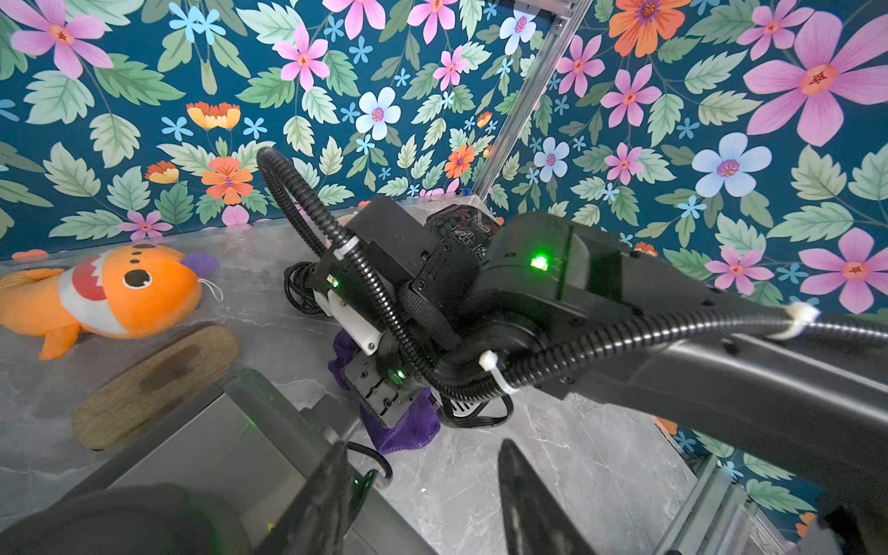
Question: How far must I translate sideways so my jaws align with the orange fish plush at pixel (105, 292) in centimetres? Answer in a sentence.
Answer: Compared with the fingertips, the orange fish plush at pixel (105, 292) sits off to the side by 34.7 cm left.

Question: Give the straight-line distance between the cloth at pixel (409, 432) and the tool tip. Use centimetres. Answer in a sentence.
Answer: The cloth at pixel (409, 432) lies roughly 25.7 cm from the fingertips.

Question: Would a 15 cm advance of the TCP along its approach vector fall short of the orange fish plush at pixel (105, 292)?
Answer: Yes.

Question: Check the distance from my fingertips to the steel-grey appliance at pixel (191, 456). Use centimetres. Answer in a sentence.
Answer: The steel-grey appliance at pixel (191, 456) is located 11.9 cm from the end effector's fingertips.

